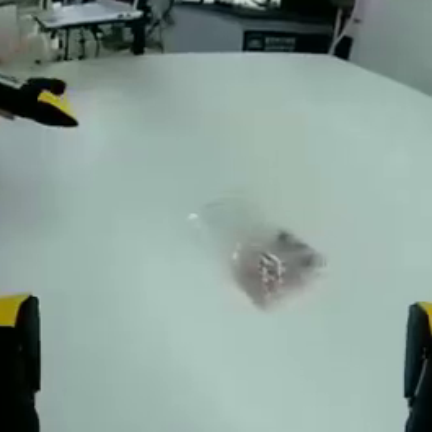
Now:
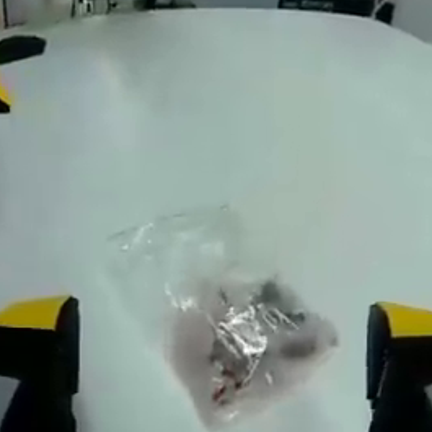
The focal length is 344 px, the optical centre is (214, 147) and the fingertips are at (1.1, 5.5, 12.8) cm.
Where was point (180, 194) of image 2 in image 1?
[212, 195]
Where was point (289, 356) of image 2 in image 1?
[302, 270]
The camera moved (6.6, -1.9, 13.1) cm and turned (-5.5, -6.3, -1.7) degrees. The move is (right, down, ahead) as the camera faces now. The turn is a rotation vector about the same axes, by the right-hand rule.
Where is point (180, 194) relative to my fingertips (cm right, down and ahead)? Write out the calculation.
Match in image 1: (212, 195)
Lens distortion: small
Without the rotation = (212, 195) rotated by (5.5, 6.3, 1.7) degrees = (249, 162)
Shift in x = 249 - 180 = 69 px
Pixels from centre = 249 - 214 = 35 px
Depth = (focal length * move right - pixels from centre * move ahead) / shift = (344 * 6.6 - 35 * 13.1) / 69 = (2270.4 - 458.5) / 69 = 1811.9 / 69 = 26.3 cm
Right of the camera = (x - centre x) * depth / focal length = (180 - 214) * 26.3 / 344 = -2.6 cm
Down from the camera = (y - centre y) * depth / focal length = (194 - 147) * 26.3 / 344 = 3.6 cm
Offset = (right, down, depth) - fingertips = (-2.6, 3.6, 26.3) - (1.1, 5.5, 12.8) = (-3.7, -1.9, 13.5) cm
Between the fingers? no
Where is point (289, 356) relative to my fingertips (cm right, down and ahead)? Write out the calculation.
Match in image 1: (302, 270)
Lens distortion: too large to triangulate
Depth by eye ≈ 15.1 cm
Right of the camera ≈ 3.9 cm
Down from the camera ≈ 10.8 cm
Offset = (right, down, depth) - fingertips = (3.9, 10.8, 15.1) - (1.1, 5.5, 12.8) = (2.8, 5.3, 2.3) cm
Between the fingers? no
